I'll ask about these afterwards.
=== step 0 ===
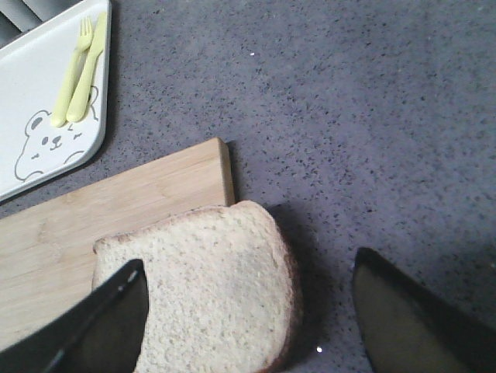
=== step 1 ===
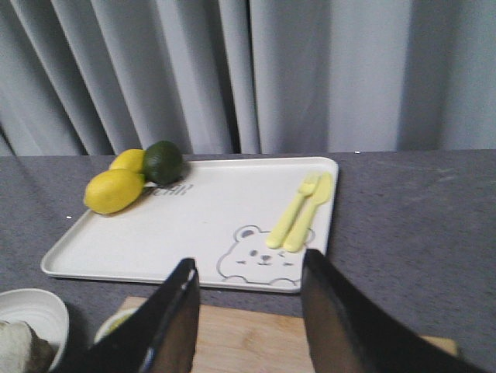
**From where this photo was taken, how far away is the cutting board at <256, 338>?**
13.8 inches

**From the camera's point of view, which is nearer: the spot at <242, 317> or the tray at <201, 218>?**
the spot at <242, 317>

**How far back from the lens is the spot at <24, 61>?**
28.2 inches

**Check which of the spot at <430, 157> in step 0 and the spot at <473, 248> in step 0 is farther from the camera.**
the spot at <430, 157> in step 0

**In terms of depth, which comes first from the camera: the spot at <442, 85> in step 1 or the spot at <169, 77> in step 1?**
the spot at <442, 85> in step 1

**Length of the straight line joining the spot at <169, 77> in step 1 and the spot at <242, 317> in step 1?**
17.9 inches

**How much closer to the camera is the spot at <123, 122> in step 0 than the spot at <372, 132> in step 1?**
9.6 inches

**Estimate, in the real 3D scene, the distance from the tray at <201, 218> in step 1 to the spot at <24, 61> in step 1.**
18.7 inches

